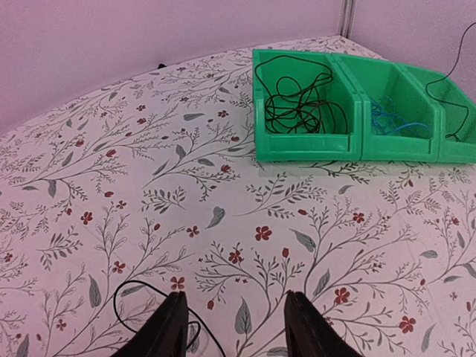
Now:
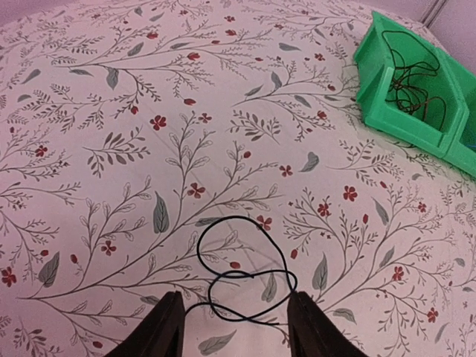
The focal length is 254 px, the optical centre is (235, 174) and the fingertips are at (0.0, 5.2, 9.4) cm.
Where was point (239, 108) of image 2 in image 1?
[148, 188]
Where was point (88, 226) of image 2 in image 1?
[45, 310]
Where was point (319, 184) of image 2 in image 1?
[227, 234]
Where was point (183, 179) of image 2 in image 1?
[108, 260]
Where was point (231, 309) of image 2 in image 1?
out of view
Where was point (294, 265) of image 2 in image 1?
[212, 315]
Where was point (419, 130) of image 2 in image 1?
[321, 144]
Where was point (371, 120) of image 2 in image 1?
[260, 155]
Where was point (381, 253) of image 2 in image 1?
[313, 281]
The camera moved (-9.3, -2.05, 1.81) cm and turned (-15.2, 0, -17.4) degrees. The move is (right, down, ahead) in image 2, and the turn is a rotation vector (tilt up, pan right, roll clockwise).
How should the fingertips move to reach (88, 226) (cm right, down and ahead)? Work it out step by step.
In image 1: (45, 310)
Lens distortion: too large to triangulate
Estimated depth ≈ 18.4 cm
Right of the camera ≈ -12.3 cm
Down from the camera ≈ 4.3 cm
Offset = (right, down, depth) - fingertips = (-12.3, 4.3, 18.4) - (0.0, 5.2, 9.4) = (-12.3, -0.9, 9.0) cm
Between the fingers? no
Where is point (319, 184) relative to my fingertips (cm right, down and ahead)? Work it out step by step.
In image 1: (227, 234)
Lens distortion: small
With the camera's turn undone = (227, 234) rotated by (15.2, 0, 17.4) degrees = (220, 162)
Disparity in x = 220 - 319 = -99 px
Pixels from centre = 220 - 235 = -15 px
Depth = (focal length × move right - pixels from centre × move ahead) / disparity = (254 × (-9.3) - (-15) × 1.81) / (-99) = (-2362.2 - (-27.15)) / (-99) = -2335.05 / (-99) = 23.6 cm
Right of the camera ≈ 8.0 cm
Down from the camera ≈ 0.9 cm
Offset = (right, down, depth) - fingertips = (8.0, 0.9, 23.6) - (0.0, 5.2, 9.4) = (8.0, -4.3, 14.2) cm
Between the fingers? no
